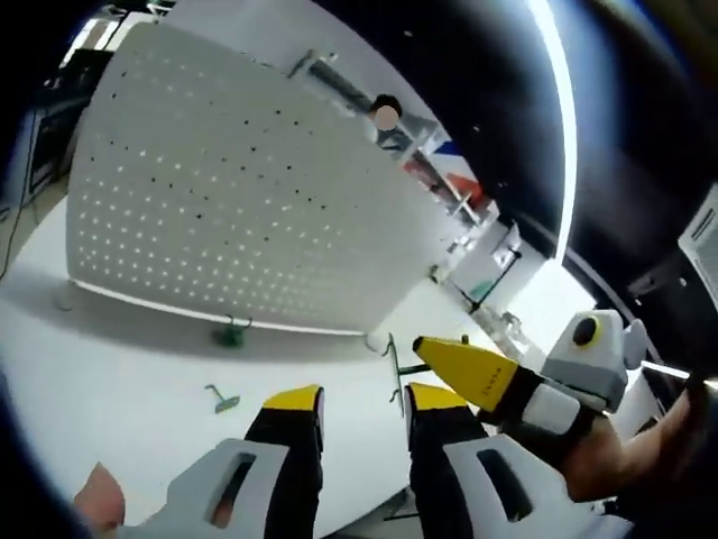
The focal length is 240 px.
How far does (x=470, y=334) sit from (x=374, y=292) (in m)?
1.16

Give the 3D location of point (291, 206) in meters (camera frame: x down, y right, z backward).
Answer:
(-0.091, -0.095, -0.300)

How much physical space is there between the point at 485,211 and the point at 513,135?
88.80 inches

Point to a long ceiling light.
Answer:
[571,135]

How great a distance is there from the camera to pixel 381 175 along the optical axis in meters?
0.33

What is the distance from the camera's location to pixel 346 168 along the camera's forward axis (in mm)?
301

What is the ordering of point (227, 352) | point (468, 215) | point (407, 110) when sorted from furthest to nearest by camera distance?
1. point (468, 215)
2. point (407, 110)
3. point (227, 352)

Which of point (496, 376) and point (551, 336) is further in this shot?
point (551, 336)

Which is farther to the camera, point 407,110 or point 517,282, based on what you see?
point 517,282

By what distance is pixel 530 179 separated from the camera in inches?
112.67

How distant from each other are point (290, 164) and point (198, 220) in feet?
0.45

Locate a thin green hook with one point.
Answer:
[397, 371]

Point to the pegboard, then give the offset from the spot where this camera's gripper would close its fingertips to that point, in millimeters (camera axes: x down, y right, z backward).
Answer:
[226,215], offset (-126, -169, -136)

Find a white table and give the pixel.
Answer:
(146, 371)

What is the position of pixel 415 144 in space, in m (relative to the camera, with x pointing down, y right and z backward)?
(-1.432, 0.587, -2.306)

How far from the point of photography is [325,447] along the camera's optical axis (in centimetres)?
29.3

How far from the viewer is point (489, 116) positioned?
221.6 cm

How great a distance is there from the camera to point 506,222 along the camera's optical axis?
15.542ft

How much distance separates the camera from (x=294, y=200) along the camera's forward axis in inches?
11.70

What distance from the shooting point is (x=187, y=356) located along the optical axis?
0.868 feet

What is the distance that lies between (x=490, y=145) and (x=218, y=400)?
3.89m
